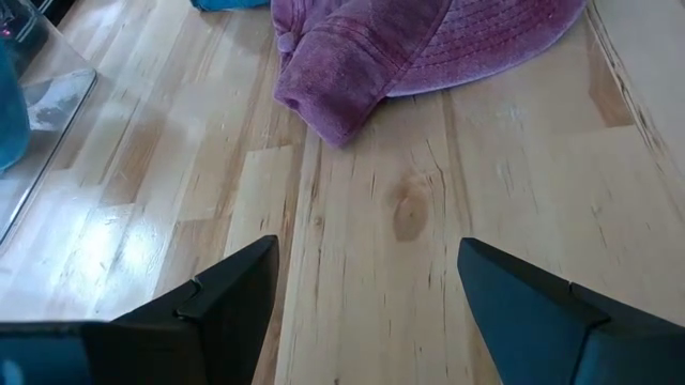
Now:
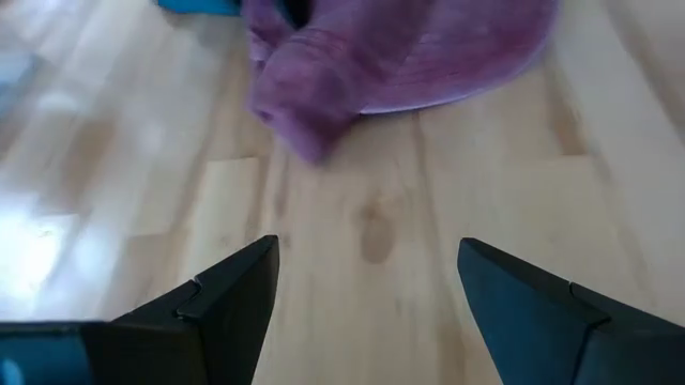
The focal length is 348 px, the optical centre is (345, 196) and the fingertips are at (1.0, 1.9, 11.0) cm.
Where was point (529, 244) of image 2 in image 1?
[570, 218]
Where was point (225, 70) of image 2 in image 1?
[261, 65]
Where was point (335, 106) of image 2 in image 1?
[360, 90]
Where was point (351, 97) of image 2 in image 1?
[376, 80]
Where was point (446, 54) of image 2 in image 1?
[473, 30]
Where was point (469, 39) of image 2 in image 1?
[495, 13]
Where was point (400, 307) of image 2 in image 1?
[432, 284]
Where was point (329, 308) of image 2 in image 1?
[361, 286]
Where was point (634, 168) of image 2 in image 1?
out of view
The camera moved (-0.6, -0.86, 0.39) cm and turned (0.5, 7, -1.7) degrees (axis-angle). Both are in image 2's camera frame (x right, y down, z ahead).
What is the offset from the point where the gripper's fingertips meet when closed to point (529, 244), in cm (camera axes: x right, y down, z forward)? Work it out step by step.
Match in image 1: (570, 218)
Lens distortion: small
Corrected for the turn = (570, 218) rotated by (-0.5, -7, 1.7) degrees = (513, 225)
Shift in y = 225 − 244 = -19 px
Pixels from centre = 225 − 196 = 29 px
Depth = (focal length × move down − pixels from centre × move ahead) / shift = (348 × (-0.86) − 29 × 0.39) / (-19) = (-299.28 − 11.31) / (-19) = -310.59 / (-19) = 16.3 cm
Right of the camera = (x − centre x) × depth / focal length = (529 − 345) × 16.3 / 348 = 8.6 cm
Down from the camera = (y − centre y) × depth / focal length = (244 − 196) × 16.3 / 348 = 2.2 cm
From the fingertips = (right, down, depth) − fingertips = (8.6, 2.2, 16.3) − (1.0, 1.9, 11.0) = (7.6, 0.3, 5.3) cm
If I closed now, would that point be between the fingertips? no
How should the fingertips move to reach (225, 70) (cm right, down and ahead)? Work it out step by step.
Match in image 1: (261, 65)
Lens distortion: small, but there's too little parallax to triangulate reliably
Estimated depth ≈ 27.8 cm
Right of the camera ≈ -9.7 cm
Down from the camera ≈ -10.2 cm
From the fingertips = (right, down, depth) − fingertips = (-9.7, -10.2, 27.8) − (1.0, 1.9, 11.0) = (-10.7, -12.1, 16.8) cm
If I closed now, would that point be between the fingertips? no
